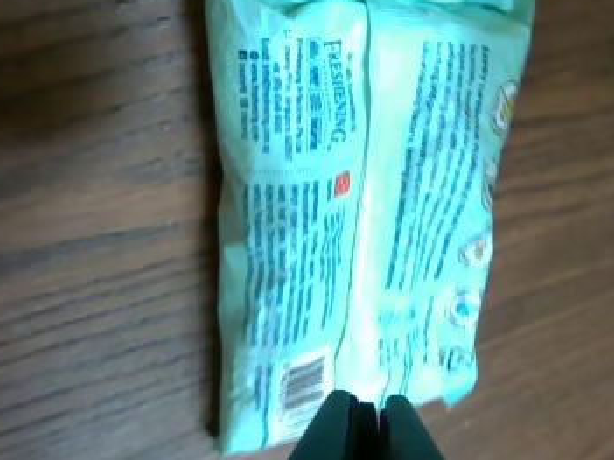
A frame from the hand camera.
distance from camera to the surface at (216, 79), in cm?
It's roughly 11.0 centimeters from the lens.
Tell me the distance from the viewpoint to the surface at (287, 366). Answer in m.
I'd say 0.136 meters.
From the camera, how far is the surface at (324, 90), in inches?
4.3 inches from the camera.
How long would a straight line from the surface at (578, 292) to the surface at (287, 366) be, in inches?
Roughly 4.8 inches in a straight line.
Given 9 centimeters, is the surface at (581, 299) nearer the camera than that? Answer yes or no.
No
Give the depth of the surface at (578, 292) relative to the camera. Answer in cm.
19.9 centimeters.
